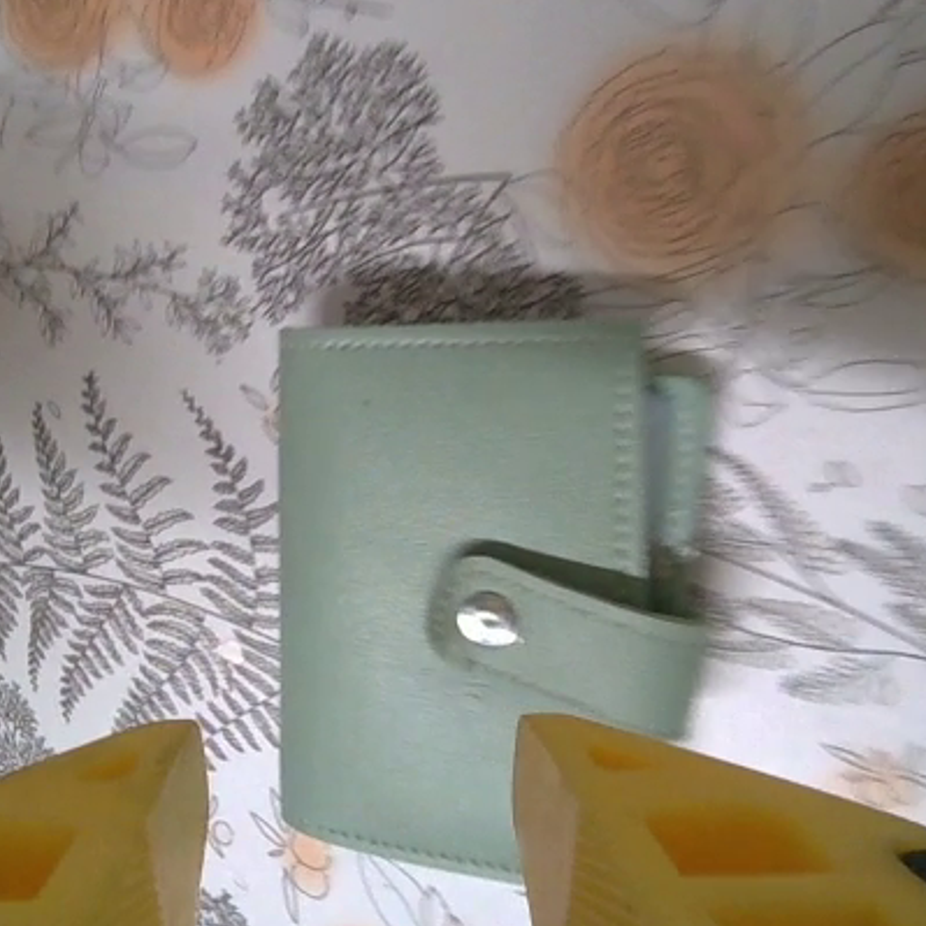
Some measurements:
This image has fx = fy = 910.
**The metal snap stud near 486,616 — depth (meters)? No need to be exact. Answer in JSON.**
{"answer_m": 0.16}

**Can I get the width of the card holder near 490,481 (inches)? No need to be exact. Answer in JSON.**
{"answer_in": 3}

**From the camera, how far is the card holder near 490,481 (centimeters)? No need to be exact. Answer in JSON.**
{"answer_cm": 16}

